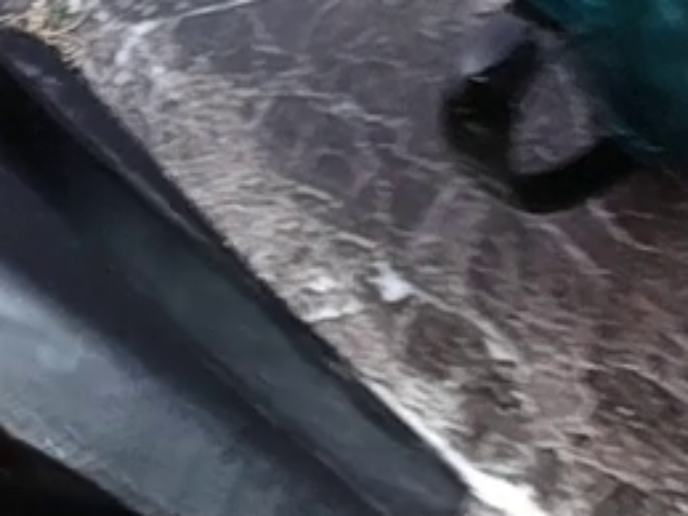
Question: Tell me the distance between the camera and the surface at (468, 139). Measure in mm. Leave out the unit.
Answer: 154

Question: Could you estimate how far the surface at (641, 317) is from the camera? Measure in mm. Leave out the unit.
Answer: 193

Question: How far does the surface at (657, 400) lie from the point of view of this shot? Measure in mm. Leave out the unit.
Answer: 185

